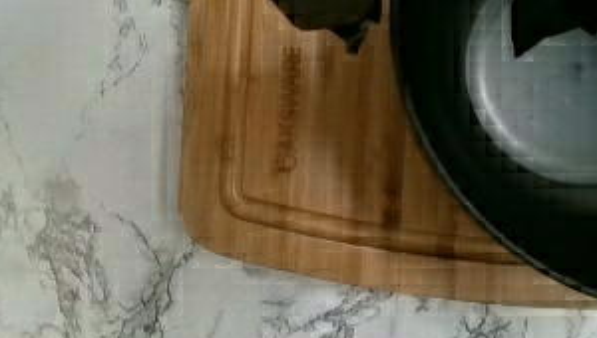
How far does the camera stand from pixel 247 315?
253 mm

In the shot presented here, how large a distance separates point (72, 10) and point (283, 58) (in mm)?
95

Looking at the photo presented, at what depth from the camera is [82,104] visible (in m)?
0.259

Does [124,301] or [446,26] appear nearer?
[446,26]

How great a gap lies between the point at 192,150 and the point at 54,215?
68 mm

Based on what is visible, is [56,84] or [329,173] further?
[56,84]

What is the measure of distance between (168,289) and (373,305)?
0.084m

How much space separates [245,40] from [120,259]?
10.2cm

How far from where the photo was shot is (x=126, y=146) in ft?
0.846

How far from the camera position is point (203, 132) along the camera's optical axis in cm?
23.6

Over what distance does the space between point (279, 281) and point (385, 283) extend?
45mm

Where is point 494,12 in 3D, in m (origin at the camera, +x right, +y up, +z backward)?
(0.078, 0.062, -0.239)

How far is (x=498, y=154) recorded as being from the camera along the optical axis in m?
0.236

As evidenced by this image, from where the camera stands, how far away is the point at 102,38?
0.261 metres

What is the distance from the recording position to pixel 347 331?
25.2 cm

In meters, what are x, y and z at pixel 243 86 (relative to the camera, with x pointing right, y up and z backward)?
(-0.021, 0.032, -0.238)

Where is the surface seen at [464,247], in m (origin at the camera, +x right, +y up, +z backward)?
(0.064, -0.030, -0.235)

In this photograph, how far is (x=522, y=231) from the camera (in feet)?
0.726

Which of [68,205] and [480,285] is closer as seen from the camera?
[480,285]

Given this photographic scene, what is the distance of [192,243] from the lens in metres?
0.255

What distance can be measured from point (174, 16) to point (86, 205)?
8.6 cm
